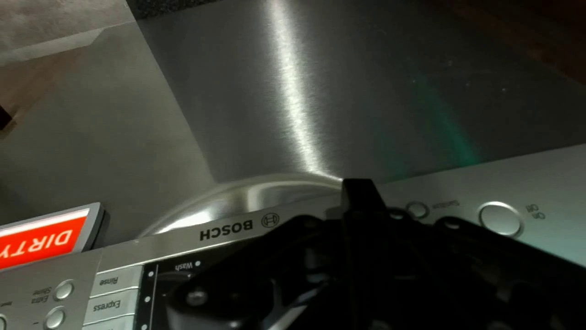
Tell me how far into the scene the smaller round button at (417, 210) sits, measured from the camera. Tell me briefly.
Close to 199 mm.

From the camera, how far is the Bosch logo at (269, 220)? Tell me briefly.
210 mm, roughly.

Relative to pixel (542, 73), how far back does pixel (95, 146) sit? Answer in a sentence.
Depth difference is 50 mm.

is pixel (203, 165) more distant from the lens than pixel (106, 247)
yes

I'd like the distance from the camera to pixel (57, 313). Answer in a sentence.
The depth is 192 mm.

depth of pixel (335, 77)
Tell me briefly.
About 367 mm from the camera.

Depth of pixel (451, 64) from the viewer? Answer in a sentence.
Pixel (451, 64) sits about 345 mm away.

